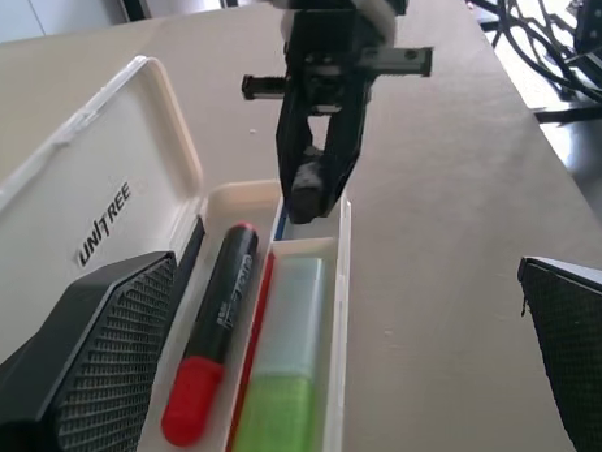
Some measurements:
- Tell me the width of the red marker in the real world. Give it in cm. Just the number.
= 1.7
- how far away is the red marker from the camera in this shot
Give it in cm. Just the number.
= 22.4
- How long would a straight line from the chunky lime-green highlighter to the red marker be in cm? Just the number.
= 3.9
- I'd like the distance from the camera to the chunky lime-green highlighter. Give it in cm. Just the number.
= 20.7
